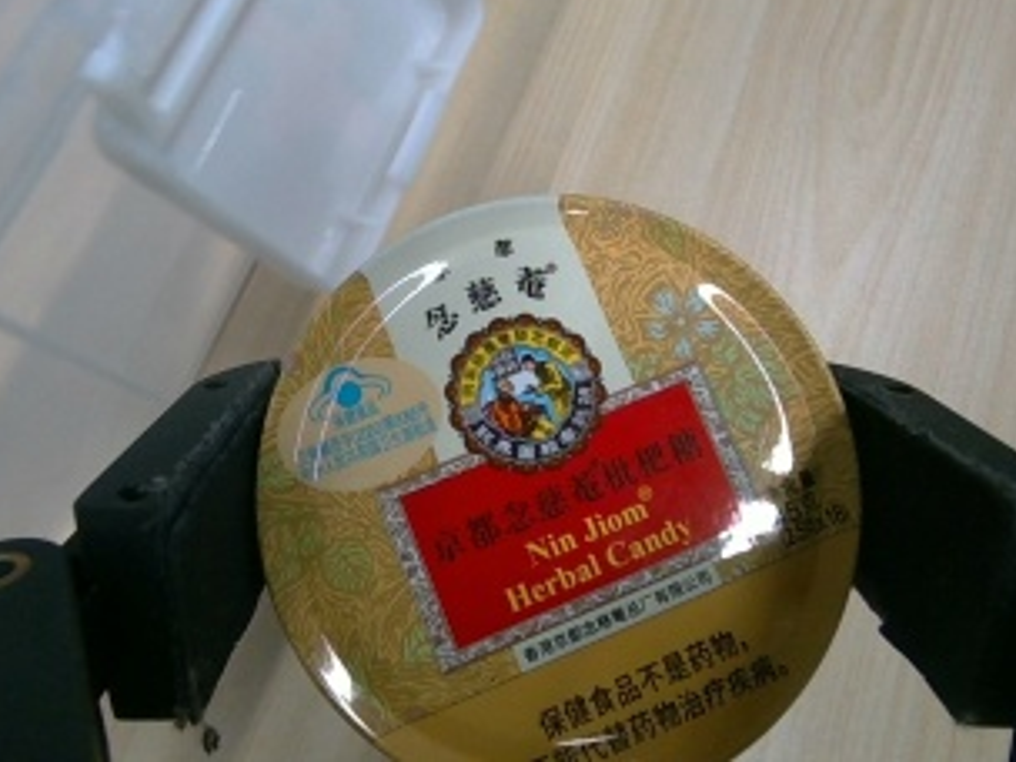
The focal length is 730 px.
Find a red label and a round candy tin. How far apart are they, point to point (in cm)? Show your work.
Red label: at (533, 536), depth ~ 7.7 cm
Round candy tin: at (563, 496), depth ~ 7.8 cm
Gap in the image plane ~ 0.5 cm
Depth gap = 7.8 - 7.7 = 0.1 cm
Total distance = sqrt(gap in the image plane**2 + depth gap**2) = sqrt(0.5**2 + 0.1**2) = 0.5 cm
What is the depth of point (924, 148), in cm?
20.4
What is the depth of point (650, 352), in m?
0.081
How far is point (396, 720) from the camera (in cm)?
7.5
